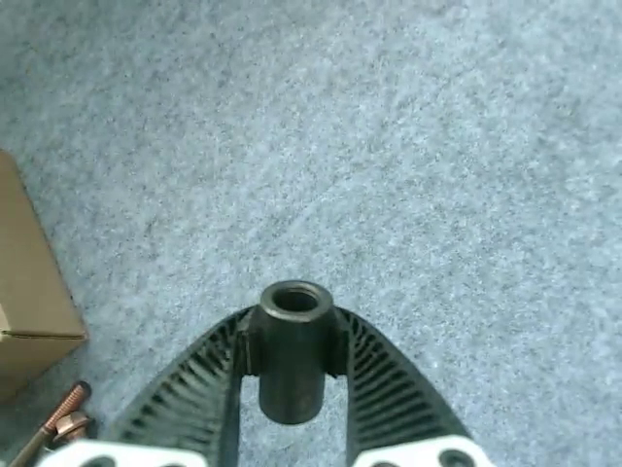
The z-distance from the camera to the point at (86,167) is 28cm.
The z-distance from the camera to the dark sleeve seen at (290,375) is 11cm.
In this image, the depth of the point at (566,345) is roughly 19cm.
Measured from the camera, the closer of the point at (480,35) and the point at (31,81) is the point at (480,35).
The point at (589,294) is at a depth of 20cm.
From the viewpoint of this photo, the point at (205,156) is 26cm away.
